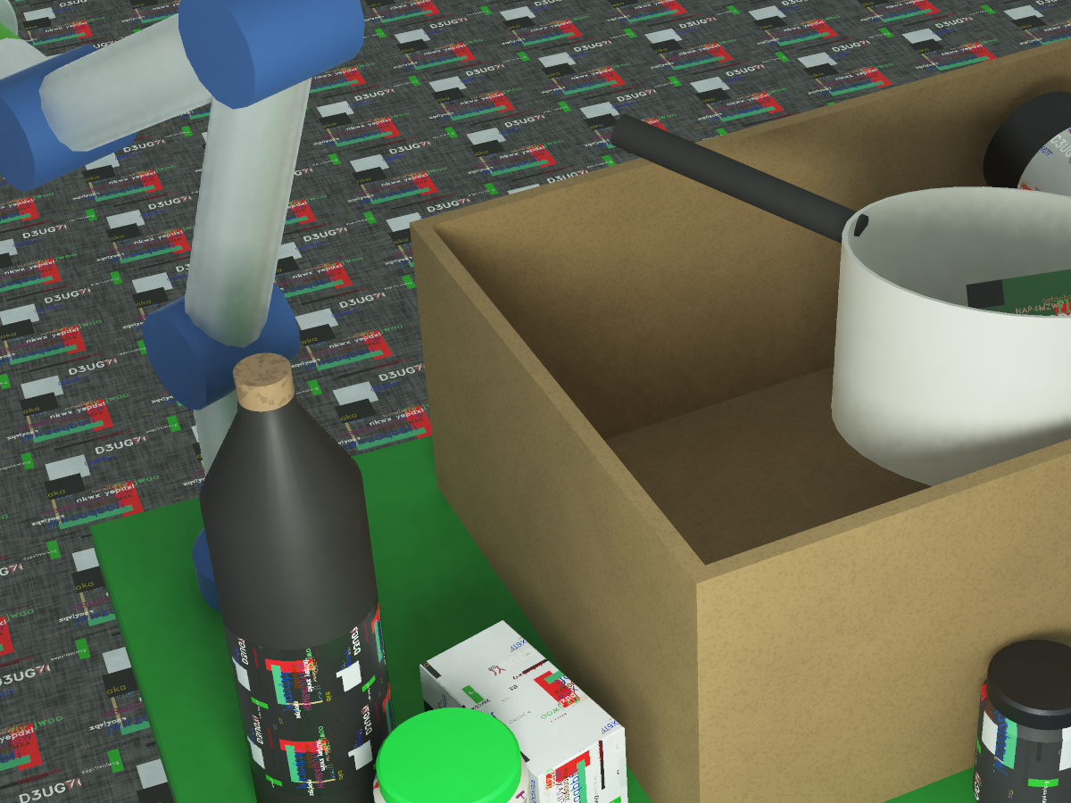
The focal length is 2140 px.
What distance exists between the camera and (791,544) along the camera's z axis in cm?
111.2

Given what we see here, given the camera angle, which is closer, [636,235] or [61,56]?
[61,56]

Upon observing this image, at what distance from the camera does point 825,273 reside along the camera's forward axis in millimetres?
1553

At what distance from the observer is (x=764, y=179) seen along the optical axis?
132.4cm

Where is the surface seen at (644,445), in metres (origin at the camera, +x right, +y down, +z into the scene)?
(0.079, 0.032, 1.541)

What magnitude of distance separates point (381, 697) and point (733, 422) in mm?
434

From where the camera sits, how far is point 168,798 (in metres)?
2.569

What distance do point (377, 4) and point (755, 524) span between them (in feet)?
9.792

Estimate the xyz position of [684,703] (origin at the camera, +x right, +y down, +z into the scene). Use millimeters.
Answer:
(81, 164, 1164)

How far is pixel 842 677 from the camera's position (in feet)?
3.876

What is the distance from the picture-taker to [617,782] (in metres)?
1.234

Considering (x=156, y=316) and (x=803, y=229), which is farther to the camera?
(x=803, y=229)

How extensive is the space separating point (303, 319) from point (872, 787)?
2.236 meters

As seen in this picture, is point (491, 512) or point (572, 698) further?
point (491, 512)

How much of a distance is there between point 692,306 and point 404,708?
36.7 centimetres

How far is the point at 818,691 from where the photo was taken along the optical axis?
3.869ft

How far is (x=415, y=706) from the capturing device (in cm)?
134.5
